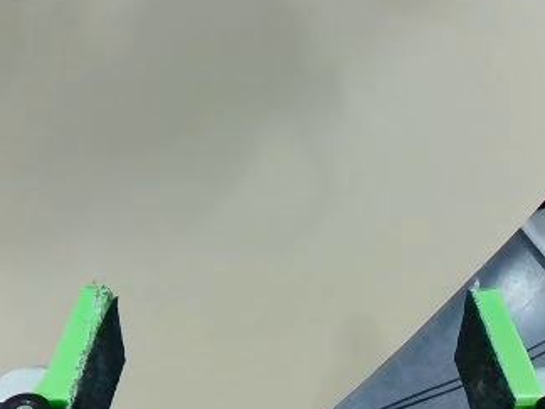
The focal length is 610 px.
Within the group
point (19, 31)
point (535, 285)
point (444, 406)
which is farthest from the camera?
point (535, 285)

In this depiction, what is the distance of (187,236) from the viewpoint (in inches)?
13.72

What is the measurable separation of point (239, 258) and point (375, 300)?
0.084 metres

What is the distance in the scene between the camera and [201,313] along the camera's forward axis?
34.0 centimetres

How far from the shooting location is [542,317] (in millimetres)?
1304

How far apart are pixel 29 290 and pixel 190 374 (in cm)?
10.4

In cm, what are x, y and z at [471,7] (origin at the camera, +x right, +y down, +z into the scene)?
(14.4, -13.9, 40.3)

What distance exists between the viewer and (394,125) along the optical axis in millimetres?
377

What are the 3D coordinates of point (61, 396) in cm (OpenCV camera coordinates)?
(-3.6, 3.4, 9.7)

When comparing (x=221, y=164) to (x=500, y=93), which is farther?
(x=500, y=93)

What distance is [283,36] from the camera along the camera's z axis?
38.1cm

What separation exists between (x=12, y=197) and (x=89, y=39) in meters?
0.112

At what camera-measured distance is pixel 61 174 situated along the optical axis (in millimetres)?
347

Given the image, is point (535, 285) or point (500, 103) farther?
point (535, 285)

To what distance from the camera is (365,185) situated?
1.203ft

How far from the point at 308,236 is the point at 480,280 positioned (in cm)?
106.2

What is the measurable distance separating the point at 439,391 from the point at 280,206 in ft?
3.388

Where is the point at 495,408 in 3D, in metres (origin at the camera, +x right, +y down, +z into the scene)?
(0.043, 0.040, 0.108)

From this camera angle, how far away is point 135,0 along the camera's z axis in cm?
37.4

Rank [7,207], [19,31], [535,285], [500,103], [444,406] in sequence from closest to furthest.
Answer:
[7,207] < [19,31] < [500,103] < [444,406] < [535,285]

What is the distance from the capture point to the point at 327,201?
1.189 ft

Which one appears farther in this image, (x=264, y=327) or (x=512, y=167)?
(x=512, y=167)

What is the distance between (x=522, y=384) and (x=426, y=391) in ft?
4.031
